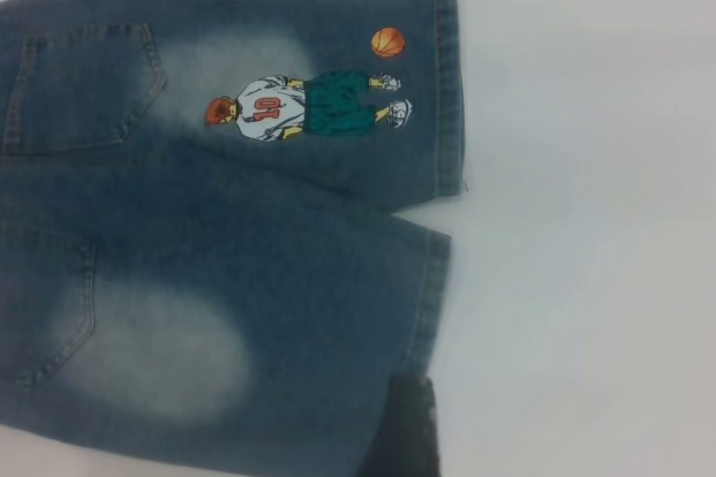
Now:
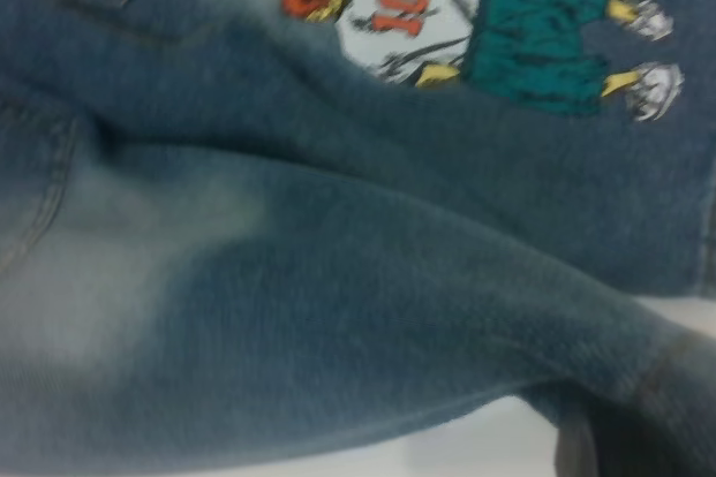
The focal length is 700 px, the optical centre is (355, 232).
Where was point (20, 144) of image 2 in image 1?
[87, 212]
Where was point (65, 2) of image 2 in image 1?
[96, 145]
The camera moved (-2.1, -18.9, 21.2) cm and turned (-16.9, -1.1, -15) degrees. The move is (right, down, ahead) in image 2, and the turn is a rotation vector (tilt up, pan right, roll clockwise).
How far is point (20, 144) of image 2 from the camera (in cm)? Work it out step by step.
In image 1: (87, 212)
Lens distortion: small
With the camera's turn undone = (87, 212) rotated by (16.9, 1.1, 15) degrees = (128, -73)
Parallax in y = -73 - 144 = -217 px
Pixels from centre = -73 - 232 = -305 px
Depth = (focal length * move down - pixels from centre * move ahead) / parallax = (700 * (-18.9) - (-305) * 21.2) / (-217) = (-13230 - (-6466)) / (-217) = -6764 / (-217) = 31.2 cm
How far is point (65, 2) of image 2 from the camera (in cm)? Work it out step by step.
In image 1: (96, 145)
Lens distortion: small
With the camera's turn undone = (96, 145) rotated by (16.9, 1.1, 15) degrees = (149, -147)
Parallax in y = -147 - 2 = -149 px
Pixels from centre = -147 - 232 = -379 px
Depth = (focal length * move down - pixels from centre * move ahead) / parallax = (700 * (-18.9) - (-379) * 21.2) / (-149) = (-13230 - (-8034.8)) / (-149) = -5195.2 / (-149) = 34.9 cm
